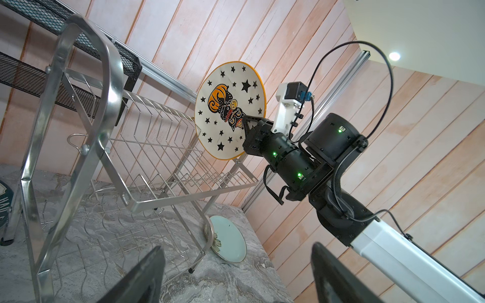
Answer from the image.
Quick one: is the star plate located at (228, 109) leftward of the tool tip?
yes
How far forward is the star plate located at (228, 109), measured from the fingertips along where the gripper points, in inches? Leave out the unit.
13.5
